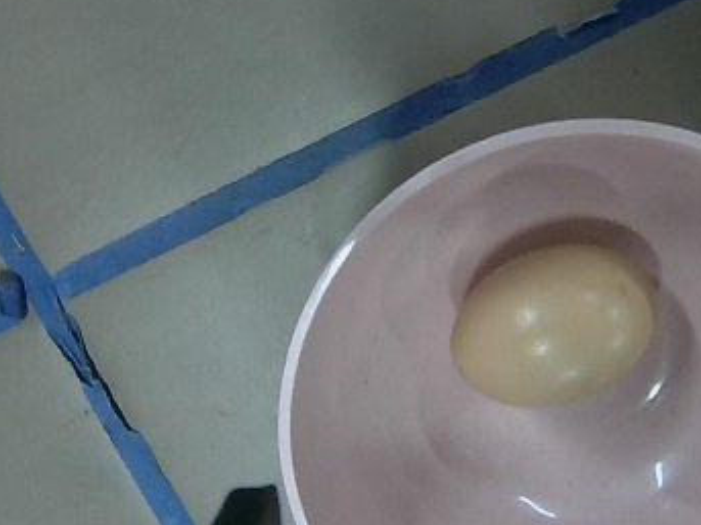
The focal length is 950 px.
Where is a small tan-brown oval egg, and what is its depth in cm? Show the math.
Pixel: (556, 323)
Endpoints: (456, 324), (652, 324)
Span in pixels = 652 − 456 = 196 px
Actual span ≈ 5.2 cm
Depth = focal length × actual span / span in pixels = 950 × 5.2 / 196 = 25.2 cm
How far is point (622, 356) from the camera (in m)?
0.25
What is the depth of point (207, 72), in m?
0.27
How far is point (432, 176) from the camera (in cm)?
20.9
